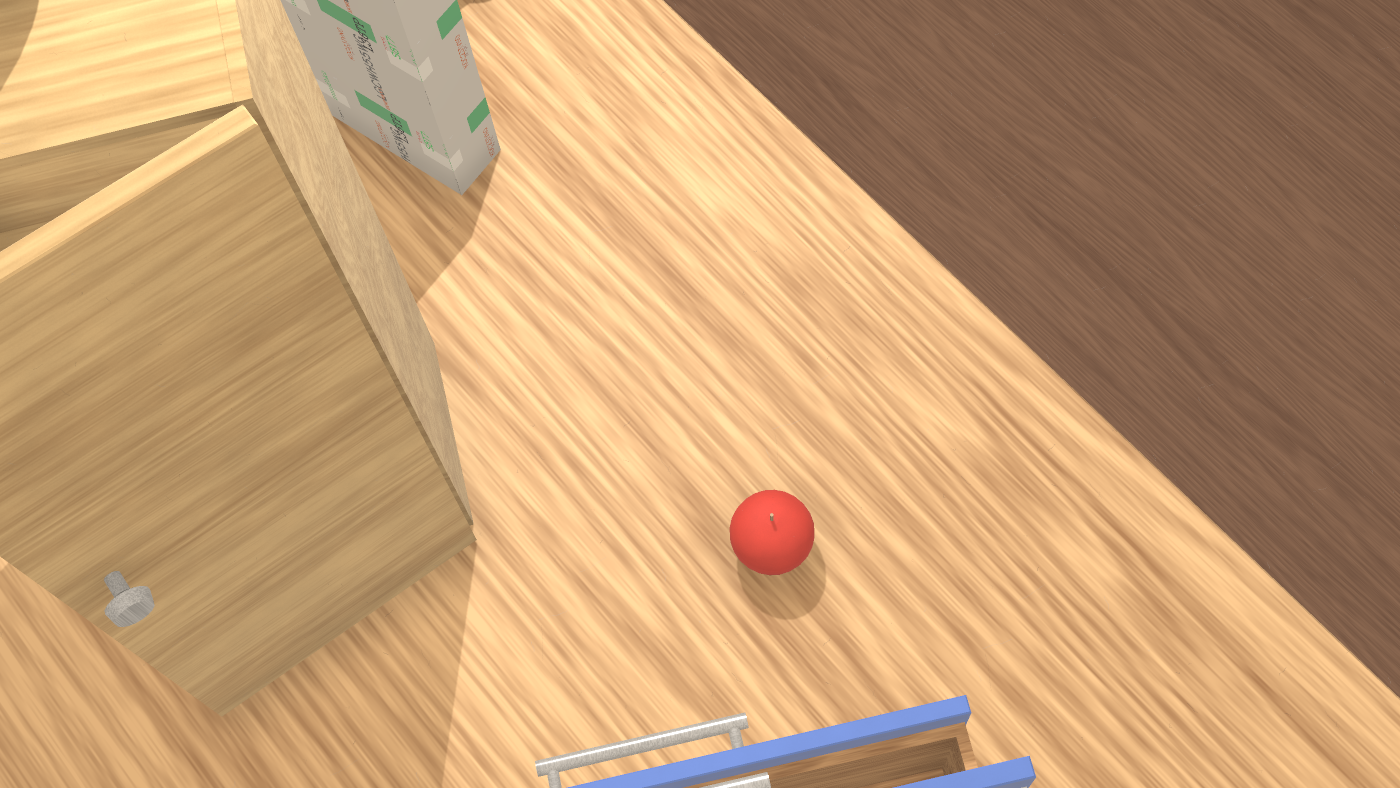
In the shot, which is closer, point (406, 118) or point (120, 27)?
point (120, 27)

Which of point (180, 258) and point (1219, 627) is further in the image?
point (1219, 627)

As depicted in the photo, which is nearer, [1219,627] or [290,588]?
[290,588]

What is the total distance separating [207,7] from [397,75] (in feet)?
1.641

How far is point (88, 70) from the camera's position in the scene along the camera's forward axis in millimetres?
758

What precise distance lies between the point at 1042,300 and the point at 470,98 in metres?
1.007

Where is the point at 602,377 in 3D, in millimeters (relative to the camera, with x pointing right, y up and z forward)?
(-77, 13, 1325)

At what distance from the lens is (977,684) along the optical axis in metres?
1.213

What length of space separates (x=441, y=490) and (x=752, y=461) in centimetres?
25.5

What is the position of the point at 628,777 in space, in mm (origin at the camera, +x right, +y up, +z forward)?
(-45, -242, 1054)

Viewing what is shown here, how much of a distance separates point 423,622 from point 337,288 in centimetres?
43.1

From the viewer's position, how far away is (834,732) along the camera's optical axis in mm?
1059

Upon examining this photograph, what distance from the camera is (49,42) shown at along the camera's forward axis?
765 mm

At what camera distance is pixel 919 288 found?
4.409 feet

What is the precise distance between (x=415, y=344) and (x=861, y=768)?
42.8 centimetres

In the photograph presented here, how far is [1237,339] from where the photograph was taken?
2077 millimetres

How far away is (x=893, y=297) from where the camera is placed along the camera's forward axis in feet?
4.402

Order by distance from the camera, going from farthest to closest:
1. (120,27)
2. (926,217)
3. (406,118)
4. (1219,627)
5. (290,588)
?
(926,217) > (406,118) > (1219,627) > (290,588) > (120,27)

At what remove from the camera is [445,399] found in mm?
1314

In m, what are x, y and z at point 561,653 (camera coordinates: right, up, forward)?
(-0.103, -0.192, 1.237)

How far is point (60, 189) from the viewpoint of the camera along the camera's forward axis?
103.6 cm

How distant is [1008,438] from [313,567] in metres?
0.531

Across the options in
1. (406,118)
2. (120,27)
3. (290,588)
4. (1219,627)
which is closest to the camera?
(120,27)
